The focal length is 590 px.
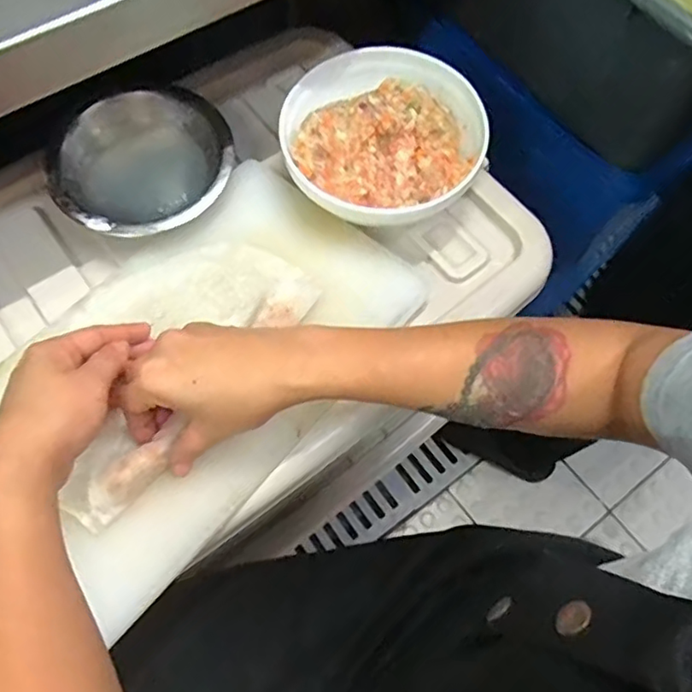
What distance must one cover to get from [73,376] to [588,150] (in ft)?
1.936

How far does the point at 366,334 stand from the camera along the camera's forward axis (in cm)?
36.5

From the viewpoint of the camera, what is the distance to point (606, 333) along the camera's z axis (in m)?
0.354

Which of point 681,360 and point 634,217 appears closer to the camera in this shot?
point 681,360

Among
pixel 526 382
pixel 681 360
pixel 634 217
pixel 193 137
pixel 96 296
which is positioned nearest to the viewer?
pixel 681 360

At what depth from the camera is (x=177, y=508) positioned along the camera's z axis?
0.396 metres

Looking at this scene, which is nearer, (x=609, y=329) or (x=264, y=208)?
(x=609, y=329)

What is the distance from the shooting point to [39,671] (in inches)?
9.81

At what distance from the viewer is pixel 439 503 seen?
109.0cm

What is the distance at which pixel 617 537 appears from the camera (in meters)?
1.051

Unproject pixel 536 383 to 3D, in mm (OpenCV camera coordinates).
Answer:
(112, 22, 346)

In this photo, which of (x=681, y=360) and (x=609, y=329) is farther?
(x=609, y=329)

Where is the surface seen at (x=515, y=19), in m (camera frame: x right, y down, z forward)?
(0.173, -0.333, 0.603)

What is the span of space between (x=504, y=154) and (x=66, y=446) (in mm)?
632

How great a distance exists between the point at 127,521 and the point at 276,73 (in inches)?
17.47

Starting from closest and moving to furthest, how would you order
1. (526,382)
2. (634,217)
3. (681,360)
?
(681,360), (526,382), (634,217)

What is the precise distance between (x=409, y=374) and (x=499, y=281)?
19.4cm

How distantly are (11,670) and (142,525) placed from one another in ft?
0.470

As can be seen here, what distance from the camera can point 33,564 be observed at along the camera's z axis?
27.9cm

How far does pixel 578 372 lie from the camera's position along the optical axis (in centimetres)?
34.4

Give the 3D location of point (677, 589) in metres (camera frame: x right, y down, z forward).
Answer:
(0.111, 0.082, 0.198)

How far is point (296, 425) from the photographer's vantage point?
42.7 centimetres

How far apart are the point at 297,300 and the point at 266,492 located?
0.146 meters
